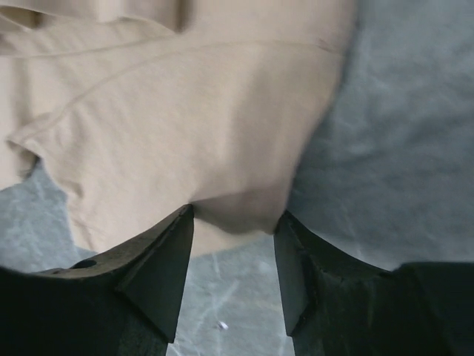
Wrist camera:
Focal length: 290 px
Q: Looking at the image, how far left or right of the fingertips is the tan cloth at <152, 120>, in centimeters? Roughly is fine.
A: That's 4 centimeters left.
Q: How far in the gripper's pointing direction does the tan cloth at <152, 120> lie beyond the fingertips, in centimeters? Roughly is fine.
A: Roughly 4 centimeters.
